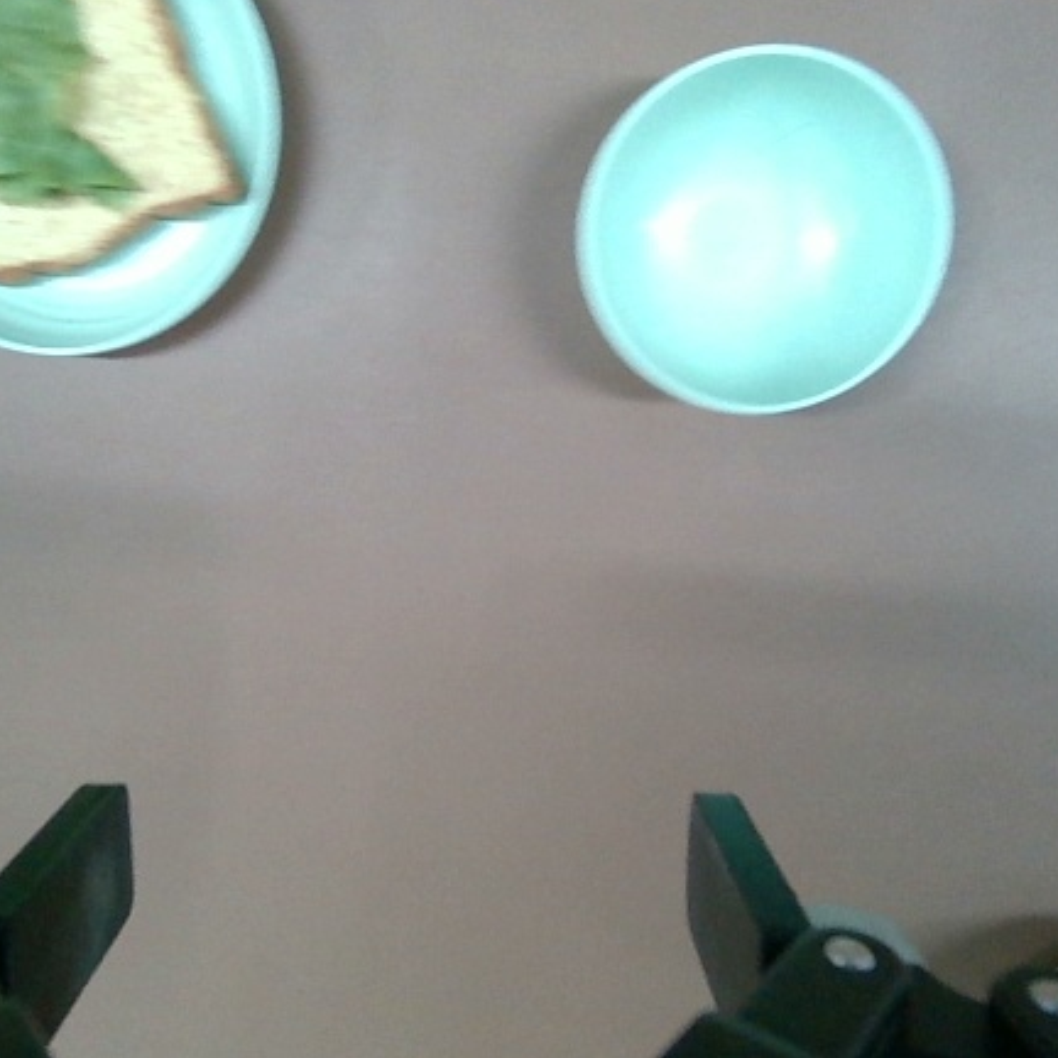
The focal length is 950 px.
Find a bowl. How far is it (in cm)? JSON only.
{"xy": [765, 211], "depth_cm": 39.6}
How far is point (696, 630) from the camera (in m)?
0.438
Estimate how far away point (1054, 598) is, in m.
0.422
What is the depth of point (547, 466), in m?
0.432
